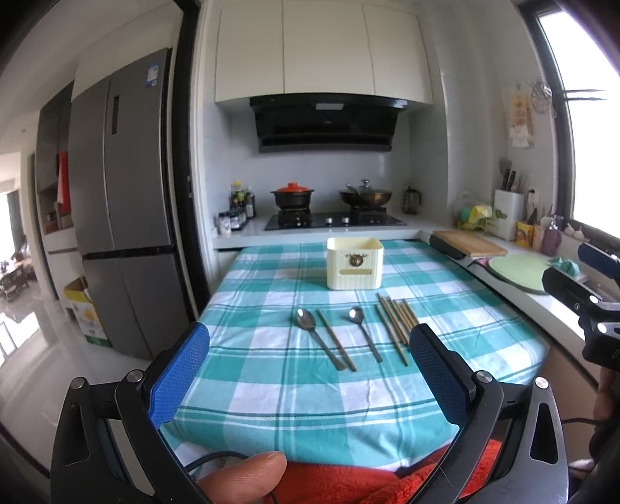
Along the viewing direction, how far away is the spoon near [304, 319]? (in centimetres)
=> From the lens, the spoon near [304, 319] is about 53cm away.
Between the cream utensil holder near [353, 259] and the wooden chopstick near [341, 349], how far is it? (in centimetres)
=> A straight line from the wooden chopstick near [341, 349] to the cream utensil holder near [353, 259] would be 28cm long.
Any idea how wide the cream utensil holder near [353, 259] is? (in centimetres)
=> The cream utensil holder near [353, 259] measures 16cm across.
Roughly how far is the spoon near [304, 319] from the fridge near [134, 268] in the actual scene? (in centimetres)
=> The vector from the spoon near [304, 319] to the fridge near [134, 268] has a length of 107cm.
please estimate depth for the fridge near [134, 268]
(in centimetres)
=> The z-distance from the camera to the fridge near [134, 268] is 105cm.
